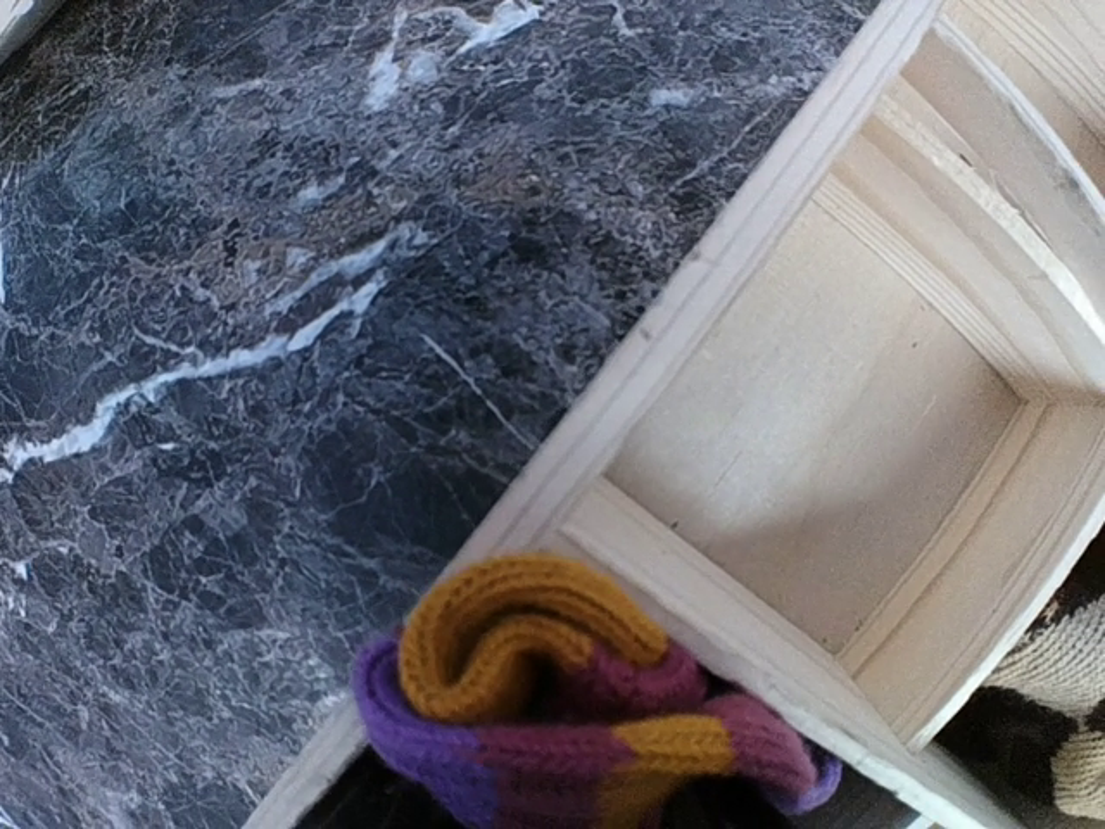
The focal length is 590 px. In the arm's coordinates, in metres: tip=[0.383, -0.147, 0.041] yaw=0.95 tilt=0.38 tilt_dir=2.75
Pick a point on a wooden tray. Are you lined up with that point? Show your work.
Wooden tray: at (834, 458)
Spot straight below the gripper: (562, 653)
Error right in the image ≈ 0.055 m
Error up in the image ≈ 0.042 m
Image right, in the arm's axes = (cos(yaw), sin(yaw)) = (cos(0.95), sin(0.95)) = (0.582, 0.813)
Image up, in the arm's axes = (-sin(yaw), cos(yaw)) = (-0.813, 0.582)
Move = error right × image right + error up × image up = 0.055 × (0.582, 0.813) + 0.042 × (-0.813, 0.582) = (-0.002, 0.069) m
Target = tip + move = (0.383, -0.147) + (-0.002, 0.069) = (0.381, -0.078) m
Distance to move = √((-0.002)² + 0.069²) = 0.069 m
Lined up (within 0.02 m)? 0.069 ≥ 0.02, so no
